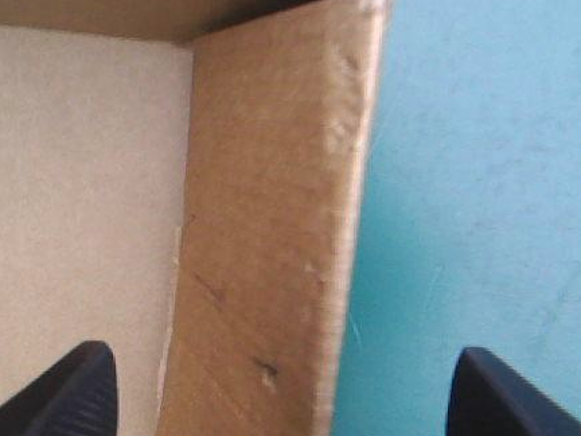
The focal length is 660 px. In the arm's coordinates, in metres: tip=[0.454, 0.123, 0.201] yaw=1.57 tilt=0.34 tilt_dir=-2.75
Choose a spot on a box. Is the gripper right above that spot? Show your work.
Box: at (110, 119)
Where the gripper would land: (321, 294)
Gap right in the picture ≈ -0.075 m
Gap up in the picture ≈ 0.060 m
Picture right, in the arm's axes = (cos(yaw), sin(yaw)) = (cos(1.57), sin(1.57)) = (0.001, 1.000)
Picture up, in the arm's axes = (-sin(yaw), cos(yaw)) = (-1.000, 0.001)
Move = gap right * picture right + gap up * picture up = -0.075 * (0.001, 1.000) + 0.060 * (-1.000, 0.001) = (-0.060, -0.075) m
Target = tip + move = (0.454, 0.123) + (-0.060, -0.075) = (0.394, 0.048) m
Length of the move = sqrt((-0.060)^2 + (-0.075)^2) = 0.096 m
Lined up (within 0.02 m)? 0.096 >= 0.02, so no
